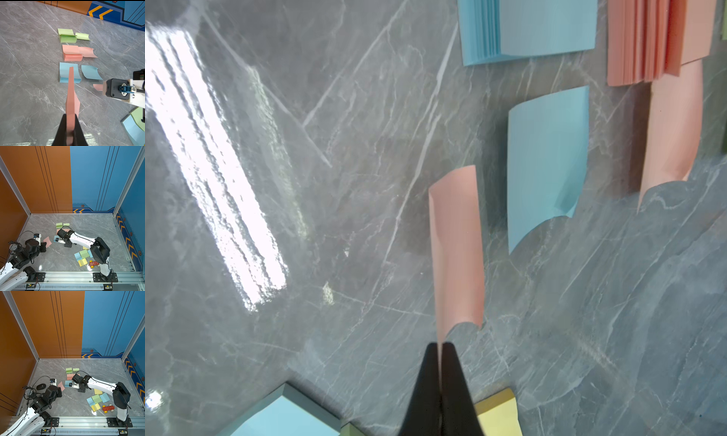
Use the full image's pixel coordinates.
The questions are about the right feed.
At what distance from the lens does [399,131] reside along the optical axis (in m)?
0.132

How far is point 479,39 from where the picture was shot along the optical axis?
0.113 metres

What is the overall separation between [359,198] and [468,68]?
0.279ft

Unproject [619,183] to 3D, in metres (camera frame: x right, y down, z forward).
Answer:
(0.136, -0.024, 0.186)

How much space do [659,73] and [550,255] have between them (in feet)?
0.391

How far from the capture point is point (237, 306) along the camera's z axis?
0.139 metres

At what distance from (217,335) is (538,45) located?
222 millimetres

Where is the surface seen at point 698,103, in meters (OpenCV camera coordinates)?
(0.180, -0.074, 0.169)

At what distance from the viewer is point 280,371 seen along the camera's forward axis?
0.519ft

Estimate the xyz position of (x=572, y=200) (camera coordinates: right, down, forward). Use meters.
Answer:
(0.090, -0.011, 0.166)

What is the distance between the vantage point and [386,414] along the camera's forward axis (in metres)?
0.193

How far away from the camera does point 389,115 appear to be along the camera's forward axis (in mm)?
128

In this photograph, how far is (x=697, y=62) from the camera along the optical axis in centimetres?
16.5

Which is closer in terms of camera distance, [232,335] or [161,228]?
[161,228]

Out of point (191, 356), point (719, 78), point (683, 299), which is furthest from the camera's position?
point (683, 299)

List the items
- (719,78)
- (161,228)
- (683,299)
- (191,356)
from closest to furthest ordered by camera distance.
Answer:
(161,228), (191,356), (719,78), (683,299)

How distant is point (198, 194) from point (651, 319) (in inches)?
14.48

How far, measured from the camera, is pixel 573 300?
0.213 metres

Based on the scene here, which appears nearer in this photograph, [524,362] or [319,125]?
[319,125]

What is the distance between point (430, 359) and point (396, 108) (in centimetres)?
10.6

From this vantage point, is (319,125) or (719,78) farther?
(719,78)

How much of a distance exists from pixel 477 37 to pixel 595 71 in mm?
87

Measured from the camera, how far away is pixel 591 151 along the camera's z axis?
16.9 centimetres
